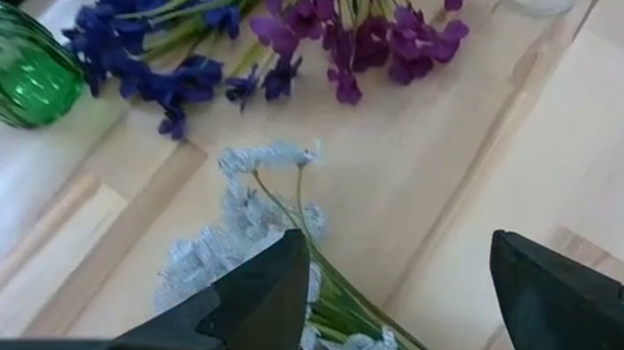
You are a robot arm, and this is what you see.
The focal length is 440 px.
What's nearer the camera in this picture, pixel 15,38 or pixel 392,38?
Pixel 392,38.

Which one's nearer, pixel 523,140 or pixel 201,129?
Pixel 523,140.

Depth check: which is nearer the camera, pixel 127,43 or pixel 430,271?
Pixel 430,271.

